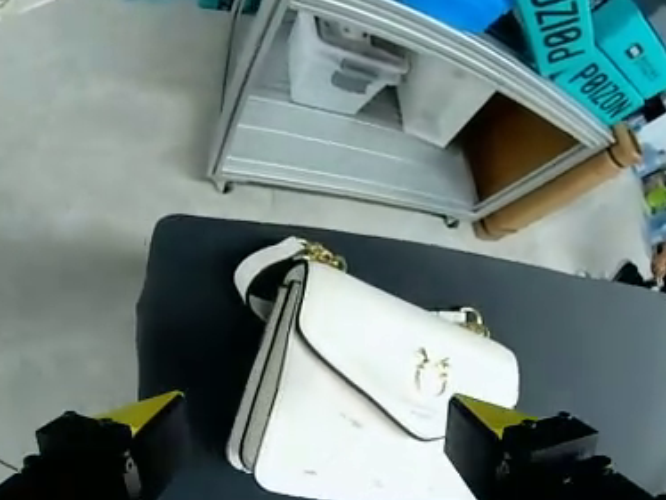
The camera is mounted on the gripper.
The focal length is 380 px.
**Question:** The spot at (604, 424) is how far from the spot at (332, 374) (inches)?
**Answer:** 18.8in

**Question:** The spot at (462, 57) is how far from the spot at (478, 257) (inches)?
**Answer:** 18.3in

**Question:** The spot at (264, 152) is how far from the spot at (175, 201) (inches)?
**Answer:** 11.9in

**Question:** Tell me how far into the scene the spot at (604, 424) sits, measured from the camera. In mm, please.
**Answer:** 394mm

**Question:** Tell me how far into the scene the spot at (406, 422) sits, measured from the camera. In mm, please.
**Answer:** 202mm

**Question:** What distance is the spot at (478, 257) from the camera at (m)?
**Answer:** 0.367m

